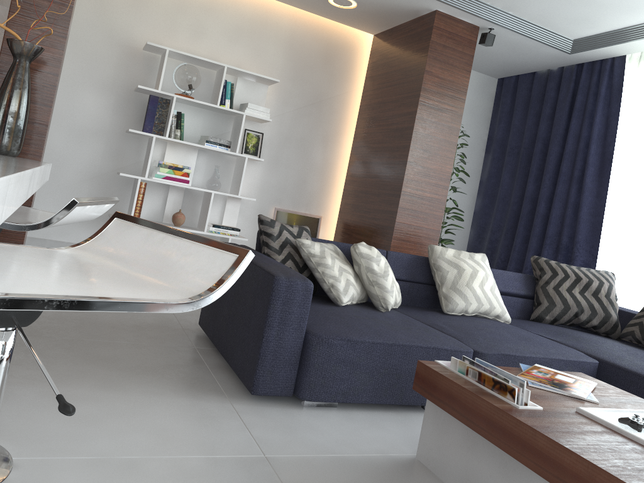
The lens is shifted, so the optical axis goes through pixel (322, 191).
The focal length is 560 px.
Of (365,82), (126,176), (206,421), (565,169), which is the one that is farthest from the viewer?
(365,82)

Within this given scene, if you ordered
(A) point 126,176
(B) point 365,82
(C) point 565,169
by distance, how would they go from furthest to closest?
1. (B) point 365,82
2. (C) point 565,169
3. (A) point 126,176

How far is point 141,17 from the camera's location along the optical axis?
471 cm

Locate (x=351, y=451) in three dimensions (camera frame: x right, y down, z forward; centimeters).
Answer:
(10, 88, 188)

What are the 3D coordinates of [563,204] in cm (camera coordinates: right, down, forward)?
(220, 11, 506)

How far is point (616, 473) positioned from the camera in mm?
1226

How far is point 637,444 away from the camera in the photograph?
4.79 feet

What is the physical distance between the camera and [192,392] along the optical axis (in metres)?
2.12

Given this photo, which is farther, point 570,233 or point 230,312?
point 570,233

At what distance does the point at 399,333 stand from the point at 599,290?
1.96 metres

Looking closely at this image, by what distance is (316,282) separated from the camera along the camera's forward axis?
3.00m

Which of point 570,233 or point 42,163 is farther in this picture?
point 570,233

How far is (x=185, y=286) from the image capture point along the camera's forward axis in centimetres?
81

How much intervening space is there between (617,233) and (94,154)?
14.5 feet

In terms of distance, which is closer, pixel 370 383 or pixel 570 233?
pixel 370 383

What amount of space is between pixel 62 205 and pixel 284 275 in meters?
3.08

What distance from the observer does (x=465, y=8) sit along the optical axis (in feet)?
14.4

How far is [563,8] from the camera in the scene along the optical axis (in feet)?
13.3

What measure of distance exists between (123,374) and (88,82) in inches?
122

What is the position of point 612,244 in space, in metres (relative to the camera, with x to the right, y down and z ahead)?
(2.42, 0.44, 4.64)

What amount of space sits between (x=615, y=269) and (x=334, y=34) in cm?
327

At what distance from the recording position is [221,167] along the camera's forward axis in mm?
5065

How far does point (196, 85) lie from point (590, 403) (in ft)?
12.5
